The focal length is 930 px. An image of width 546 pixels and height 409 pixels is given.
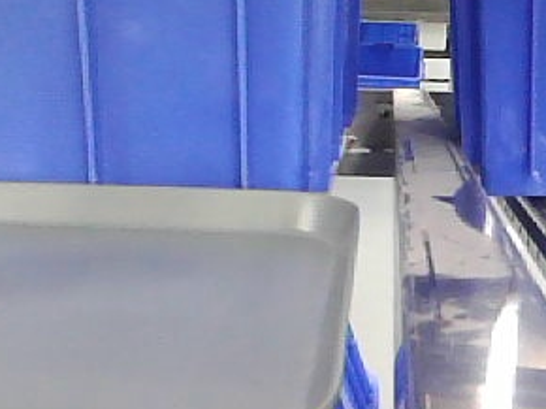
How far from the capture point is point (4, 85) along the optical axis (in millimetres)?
419

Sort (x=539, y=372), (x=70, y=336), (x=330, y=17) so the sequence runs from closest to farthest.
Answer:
1. (x=539, y=372)
2. (x=70, y=336)
3. (x=330, y=17)

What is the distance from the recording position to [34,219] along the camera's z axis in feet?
1.35

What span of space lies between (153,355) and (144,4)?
179mm

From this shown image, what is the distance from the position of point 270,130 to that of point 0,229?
122 millimetres

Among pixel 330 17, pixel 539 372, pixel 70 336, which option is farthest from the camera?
pixel 330 17

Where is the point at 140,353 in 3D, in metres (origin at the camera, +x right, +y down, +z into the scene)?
(-0.039, 0.045, 0.279)

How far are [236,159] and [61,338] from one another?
14.9 cm

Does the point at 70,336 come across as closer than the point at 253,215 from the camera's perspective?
Yes

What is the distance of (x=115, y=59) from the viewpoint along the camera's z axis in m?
0.41

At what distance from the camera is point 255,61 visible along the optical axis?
1.321 feet

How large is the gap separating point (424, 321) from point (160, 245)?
0.13 m

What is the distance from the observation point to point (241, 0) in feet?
1.29

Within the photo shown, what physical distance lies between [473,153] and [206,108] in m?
0.22

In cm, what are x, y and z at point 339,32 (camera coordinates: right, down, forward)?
(3.2, -8.2, 44.5)

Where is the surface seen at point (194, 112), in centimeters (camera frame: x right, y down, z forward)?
(-3.4, -4.0, 41.0)

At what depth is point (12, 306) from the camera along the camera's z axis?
313mm

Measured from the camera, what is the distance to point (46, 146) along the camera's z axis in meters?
0.42

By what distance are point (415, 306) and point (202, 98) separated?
148mm

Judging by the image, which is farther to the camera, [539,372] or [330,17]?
[330,17]

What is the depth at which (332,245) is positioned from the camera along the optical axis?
15.12 inches

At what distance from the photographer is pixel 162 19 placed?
0.40 metres
